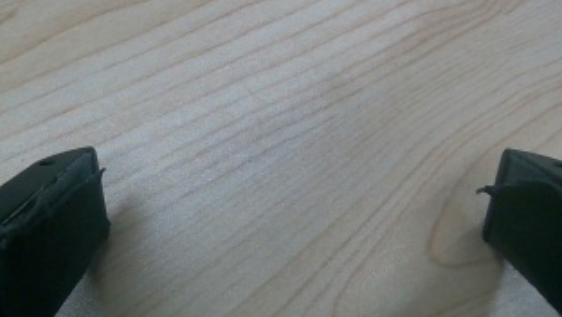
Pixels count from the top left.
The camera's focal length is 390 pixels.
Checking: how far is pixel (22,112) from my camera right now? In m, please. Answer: Depth: 0.11 metres.
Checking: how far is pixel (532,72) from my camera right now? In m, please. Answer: Depth: 0.13 metres.
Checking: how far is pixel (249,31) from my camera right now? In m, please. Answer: Depth: 0.13 metres.
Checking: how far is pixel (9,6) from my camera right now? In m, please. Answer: Depth: 0.13 metres.
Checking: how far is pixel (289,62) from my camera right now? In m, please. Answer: Depth: 0.13 metres.
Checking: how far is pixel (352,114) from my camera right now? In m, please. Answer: Depth: 0.12 metres.
